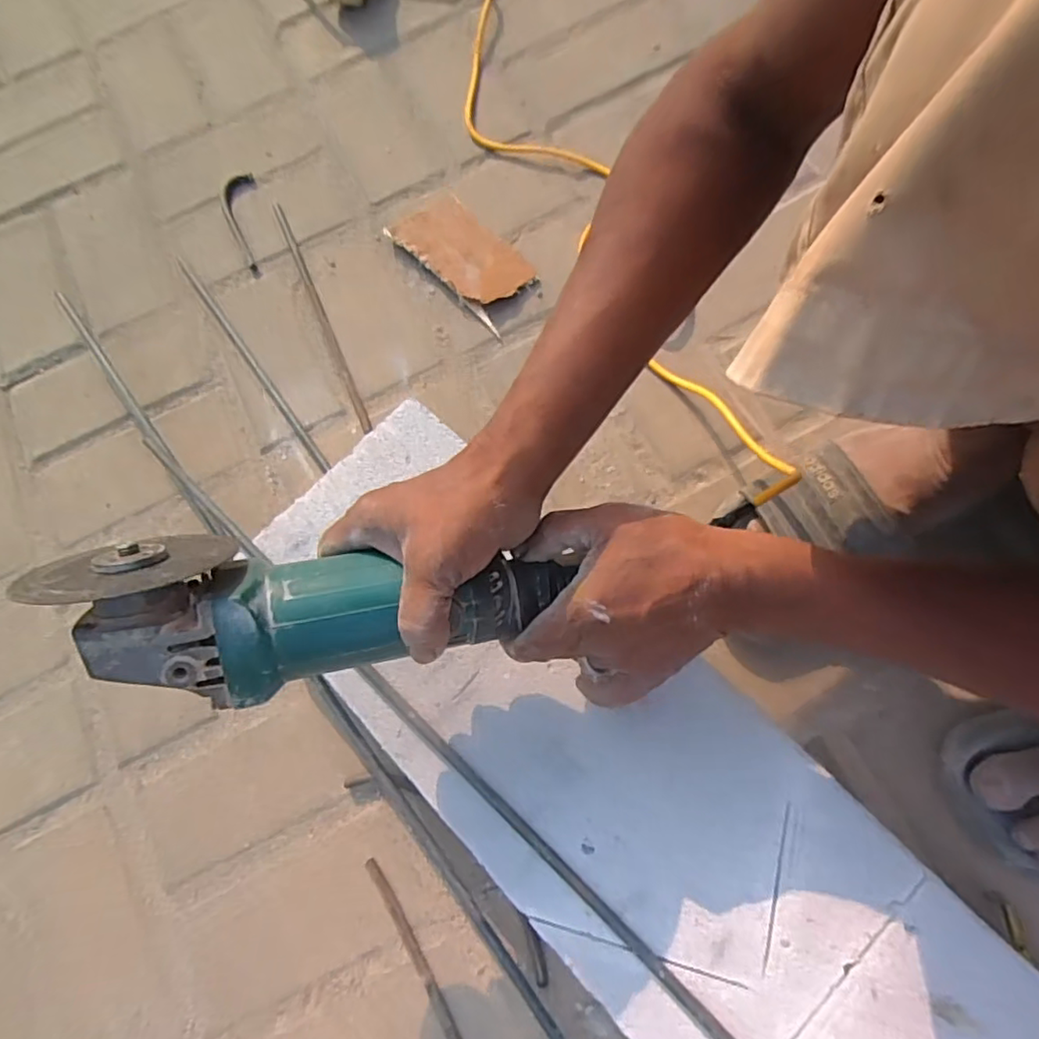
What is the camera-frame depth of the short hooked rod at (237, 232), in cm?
66.8
